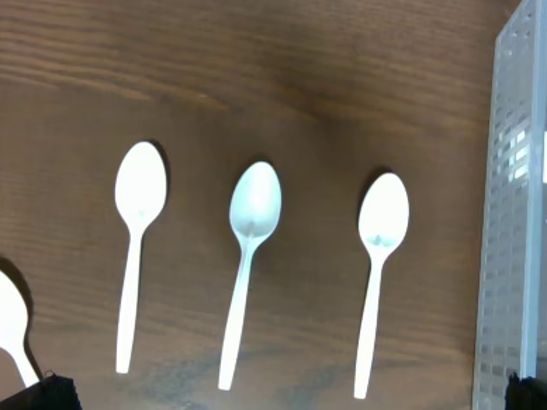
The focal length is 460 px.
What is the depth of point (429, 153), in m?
0.370
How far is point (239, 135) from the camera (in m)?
0.362
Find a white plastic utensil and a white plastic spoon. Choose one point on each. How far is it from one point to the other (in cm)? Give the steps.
White plastic utensil: pixel (253, 214), depth: about 33.9 cm
White plastic spoon: pixel (385, 204), depth: about 34.6 cm
Offset across the image: about 10.0 cm
Depth offset = 34.6 - 33.9 = 0.7 cm
Distance = sqrt(offset across the image^2 + depth offset^2) = sqrt(10.0^2 + 0.7^2) = 10.0 cm
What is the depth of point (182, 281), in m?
0.339
